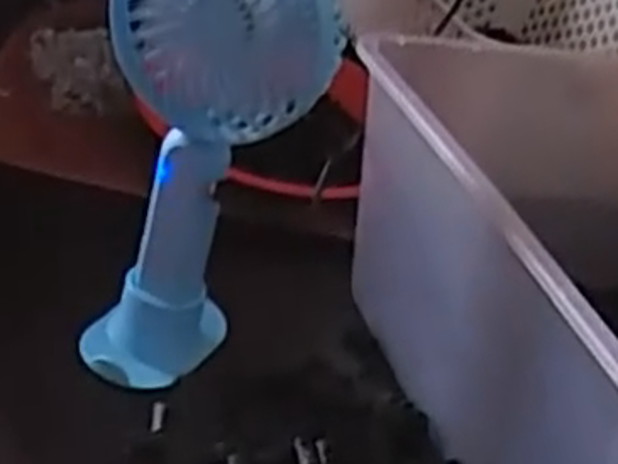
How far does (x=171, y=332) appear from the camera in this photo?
550mm

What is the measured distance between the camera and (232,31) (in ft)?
1.590

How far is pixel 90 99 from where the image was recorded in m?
0.746

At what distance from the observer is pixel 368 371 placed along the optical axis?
58.3cm

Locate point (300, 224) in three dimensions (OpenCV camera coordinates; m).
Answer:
(-0.006, -0.005, 0.681)

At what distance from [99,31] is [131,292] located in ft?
1.066

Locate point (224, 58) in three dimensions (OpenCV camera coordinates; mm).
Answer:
(-37, -76, 493)

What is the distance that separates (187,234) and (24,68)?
304 mm

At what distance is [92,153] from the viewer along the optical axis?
69.0cm

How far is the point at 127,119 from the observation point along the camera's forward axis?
72.6cm

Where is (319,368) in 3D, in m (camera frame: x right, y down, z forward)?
(0.004, 0.067, 0.573)

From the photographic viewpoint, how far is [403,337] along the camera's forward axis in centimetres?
59.7

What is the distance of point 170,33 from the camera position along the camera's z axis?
49.9 cm

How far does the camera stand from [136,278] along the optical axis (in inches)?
21.60
